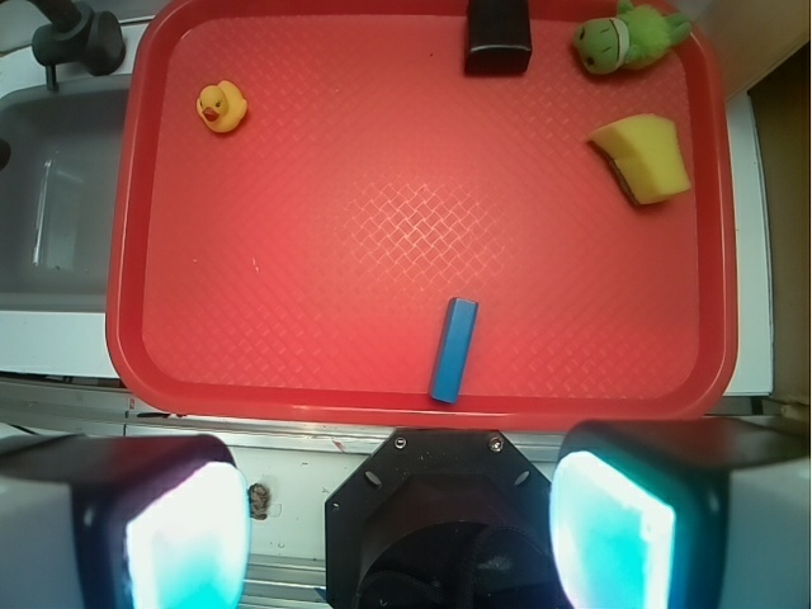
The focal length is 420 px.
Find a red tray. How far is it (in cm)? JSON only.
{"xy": [128, 255], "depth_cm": 27.8}
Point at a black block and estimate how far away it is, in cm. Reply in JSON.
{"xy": [496, 37], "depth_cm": 26.2}
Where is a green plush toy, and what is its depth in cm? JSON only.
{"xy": [623, 37], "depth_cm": 25.0}
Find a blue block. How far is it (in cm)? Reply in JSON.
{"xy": [454, 348], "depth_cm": 25.1}
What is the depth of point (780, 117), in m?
0.261
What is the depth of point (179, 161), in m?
0.292
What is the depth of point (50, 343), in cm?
29.3
